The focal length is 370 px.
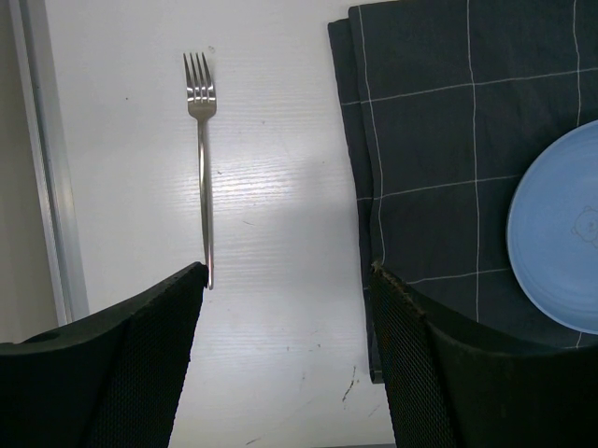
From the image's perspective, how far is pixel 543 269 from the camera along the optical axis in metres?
0.351

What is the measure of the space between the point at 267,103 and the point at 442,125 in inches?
6.48

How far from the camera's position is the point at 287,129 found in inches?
13.74

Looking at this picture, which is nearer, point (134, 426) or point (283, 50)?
point (134, 426)

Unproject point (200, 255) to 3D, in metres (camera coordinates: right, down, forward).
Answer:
(-0.098, 0.028, 0.365)

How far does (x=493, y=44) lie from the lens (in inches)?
12.98

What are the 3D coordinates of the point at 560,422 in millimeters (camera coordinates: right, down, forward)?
(29, 22, 41)

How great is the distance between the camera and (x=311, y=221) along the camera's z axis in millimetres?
359

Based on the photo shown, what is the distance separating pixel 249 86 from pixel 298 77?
0.047m

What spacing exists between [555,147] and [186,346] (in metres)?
0.353

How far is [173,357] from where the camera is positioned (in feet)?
0.347

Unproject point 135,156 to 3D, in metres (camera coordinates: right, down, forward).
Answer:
(-0.158, -0.069, 0.355)

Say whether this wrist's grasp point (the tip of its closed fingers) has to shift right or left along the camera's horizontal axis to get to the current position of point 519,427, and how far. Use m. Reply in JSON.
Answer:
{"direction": "right", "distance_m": 0.035}

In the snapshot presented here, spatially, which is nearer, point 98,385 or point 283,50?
point 98,385

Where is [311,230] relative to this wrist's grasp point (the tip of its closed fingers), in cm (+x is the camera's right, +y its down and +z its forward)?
(1.8, -1.4, 21.0)

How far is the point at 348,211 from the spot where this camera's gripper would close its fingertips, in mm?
216

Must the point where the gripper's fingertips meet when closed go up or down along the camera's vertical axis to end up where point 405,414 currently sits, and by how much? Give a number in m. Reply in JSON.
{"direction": "down", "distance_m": 0.029}

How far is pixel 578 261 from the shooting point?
35.2 cm

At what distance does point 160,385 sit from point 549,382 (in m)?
0.089

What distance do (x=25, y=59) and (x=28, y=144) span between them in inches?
3.21

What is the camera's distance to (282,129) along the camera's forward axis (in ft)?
1.145

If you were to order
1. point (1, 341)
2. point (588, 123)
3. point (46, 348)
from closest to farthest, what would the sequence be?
point (46, 348) < point (588, 123) < point (1, 341)

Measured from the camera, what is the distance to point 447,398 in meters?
0.063

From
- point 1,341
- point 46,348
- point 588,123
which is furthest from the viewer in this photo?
point 1,341

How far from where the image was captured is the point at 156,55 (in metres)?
0.344

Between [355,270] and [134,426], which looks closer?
[134,426]

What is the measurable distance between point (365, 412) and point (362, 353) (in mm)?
65
